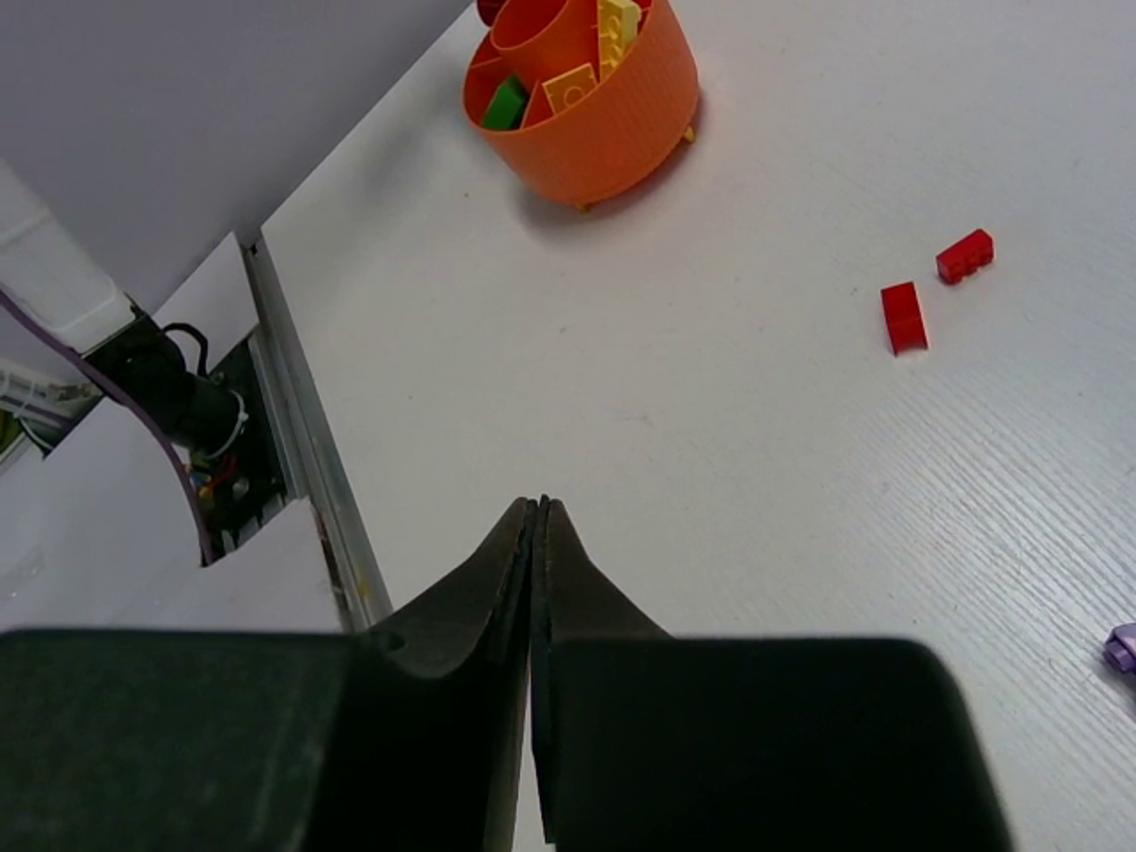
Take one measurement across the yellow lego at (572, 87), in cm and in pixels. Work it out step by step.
Physical size ≈ 3.1 cm
Endpoints: (548, 99), (594, 78)
Size in pixels = √((594 − 548)² + (99 − 78)²) = 51 px
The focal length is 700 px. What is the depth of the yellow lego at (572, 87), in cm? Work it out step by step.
Depth = focal length × physical size / size in pixels = 700 × 3.1 / 51 = 42.5 cm
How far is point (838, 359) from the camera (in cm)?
36.7
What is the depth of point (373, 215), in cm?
67.0
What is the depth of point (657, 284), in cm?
45.1
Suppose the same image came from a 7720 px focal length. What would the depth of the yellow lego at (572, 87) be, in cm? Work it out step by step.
Depth = focal length × physical size / size in pixels = 7720 × 3.1 / 51 = 469.3 cm
